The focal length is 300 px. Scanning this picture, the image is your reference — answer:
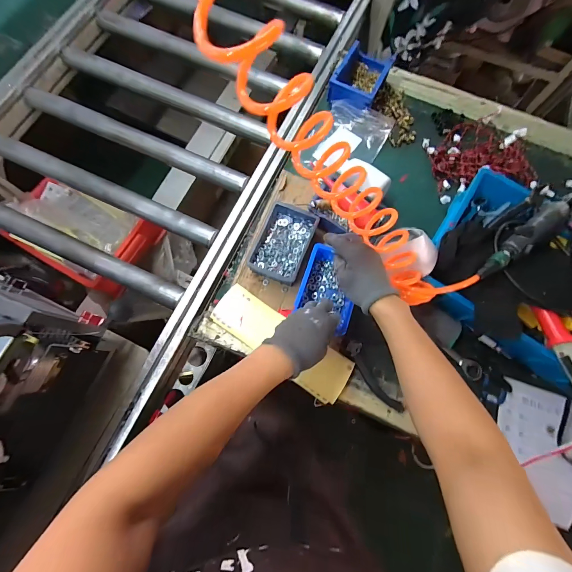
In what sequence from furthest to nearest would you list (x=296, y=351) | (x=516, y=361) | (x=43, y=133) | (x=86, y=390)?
(x=43, y=133) → (x=516, y=361) → (x=86, y=390) → (x=296, y=351)

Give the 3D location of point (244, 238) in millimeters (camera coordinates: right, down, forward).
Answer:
(-84, -97, 604)

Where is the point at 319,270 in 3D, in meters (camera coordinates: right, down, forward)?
(0.065, -0.029, 0.576)

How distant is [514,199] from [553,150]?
10.65 inches

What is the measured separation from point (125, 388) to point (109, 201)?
418 mm

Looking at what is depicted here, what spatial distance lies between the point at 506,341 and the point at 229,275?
51.3 cm

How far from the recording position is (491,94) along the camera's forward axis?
4.960 feet

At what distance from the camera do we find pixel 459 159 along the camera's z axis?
2.133 feet

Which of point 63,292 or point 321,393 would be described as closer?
point 321,393

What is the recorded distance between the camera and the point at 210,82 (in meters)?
0.98

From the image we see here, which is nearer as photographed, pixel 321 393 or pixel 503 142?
pixel 321 393

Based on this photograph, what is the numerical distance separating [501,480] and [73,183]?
0.93 metres

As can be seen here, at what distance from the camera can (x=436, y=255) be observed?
506 millimetres

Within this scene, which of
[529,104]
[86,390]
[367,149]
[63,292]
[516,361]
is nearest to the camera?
[86,390]

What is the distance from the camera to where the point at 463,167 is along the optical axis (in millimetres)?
638

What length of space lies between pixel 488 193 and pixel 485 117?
0.24m

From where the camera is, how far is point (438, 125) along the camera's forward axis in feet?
2.28

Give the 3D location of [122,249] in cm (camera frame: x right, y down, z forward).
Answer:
(-41.0, -9.3, 75.0)

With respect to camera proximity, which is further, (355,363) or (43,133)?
(43,133)

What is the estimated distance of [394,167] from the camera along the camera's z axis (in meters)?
0.66

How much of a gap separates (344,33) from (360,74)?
18.6 cm

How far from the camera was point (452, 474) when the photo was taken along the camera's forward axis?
0.993 feet

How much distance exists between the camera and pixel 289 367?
367mm
